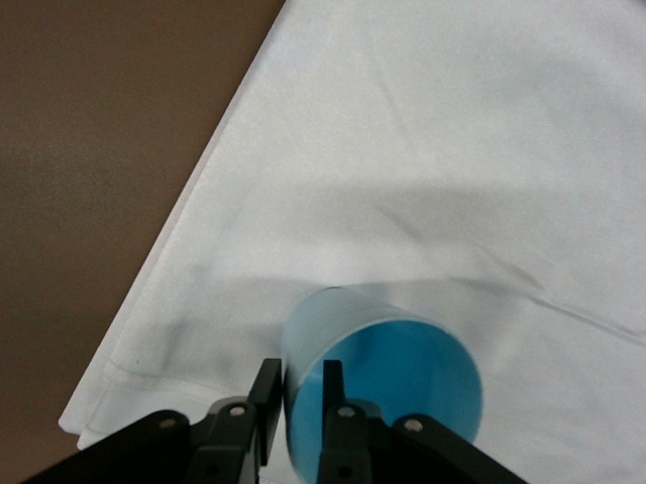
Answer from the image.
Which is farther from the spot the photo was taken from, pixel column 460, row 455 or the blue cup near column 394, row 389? blue cup near column 394, row 389
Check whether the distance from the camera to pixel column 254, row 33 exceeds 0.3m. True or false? False
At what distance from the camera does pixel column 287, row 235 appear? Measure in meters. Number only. 0.211
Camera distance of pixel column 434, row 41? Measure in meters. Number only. 0.209
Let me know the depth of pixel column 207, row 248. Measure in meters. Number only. 0.205
